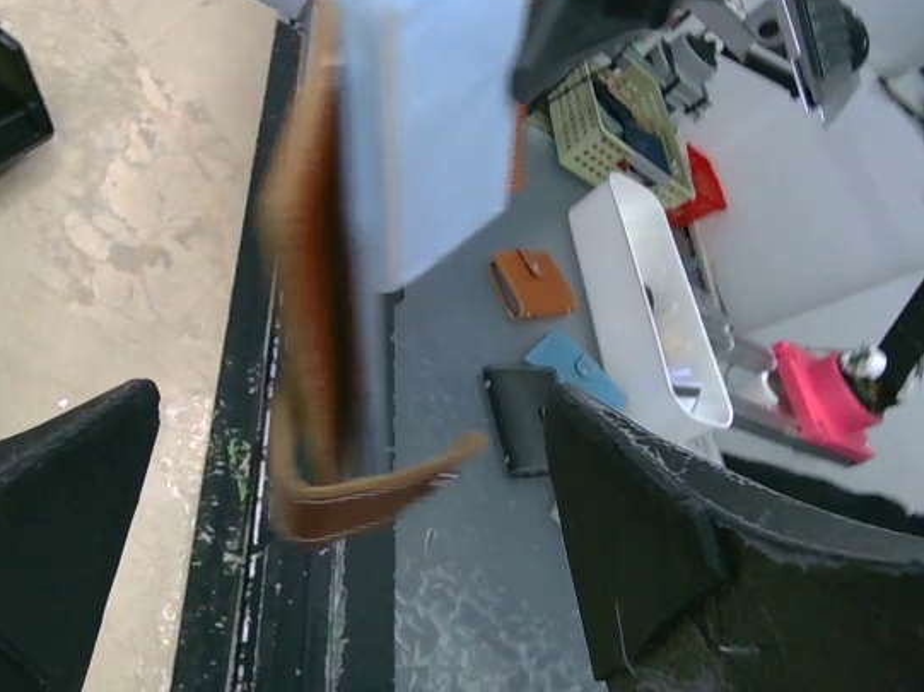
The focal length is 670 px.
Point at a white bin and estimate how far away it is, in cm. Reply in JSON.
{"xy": [624, 238], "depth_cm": 77.8}
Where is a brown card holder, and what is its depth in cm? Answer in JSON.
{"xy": [533, 286], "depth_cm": 73.0}
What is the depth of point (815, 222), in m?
2.644
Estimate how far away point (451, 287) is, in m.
0.678
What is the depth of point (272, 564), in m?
0.437
